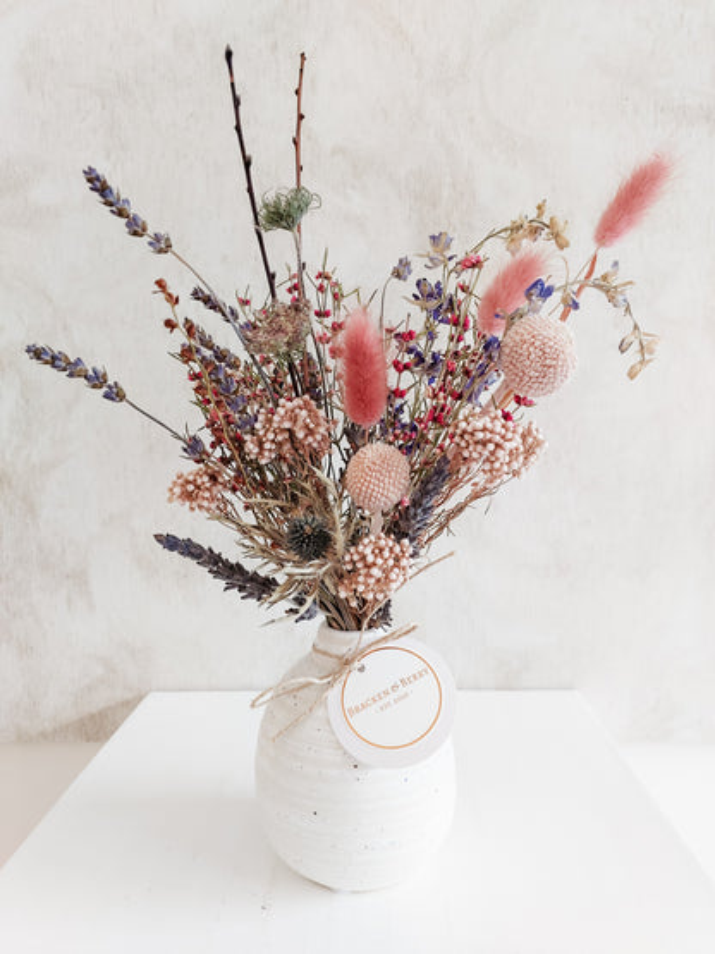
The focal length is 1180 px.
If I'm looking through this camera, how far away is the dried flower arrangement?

It's roughly 18.5 inches from the lens.

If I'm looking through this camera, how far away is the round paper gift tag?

It's roughly 19.9 inches from the lens.

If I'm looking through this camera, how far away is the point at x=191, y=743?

It's roughly 26.3 inches from the lens.

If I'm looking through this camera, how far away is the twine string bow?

It's roughly 20.2 inches from the lens.

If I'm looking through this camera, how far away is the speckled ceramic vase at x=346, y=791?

It's roughly 19.7 inches from the lens.

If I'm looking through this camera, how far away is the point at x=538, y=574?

It's roughly 28.4 inches from the lens.

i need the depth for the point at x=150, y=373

27.6 inches from the camera.

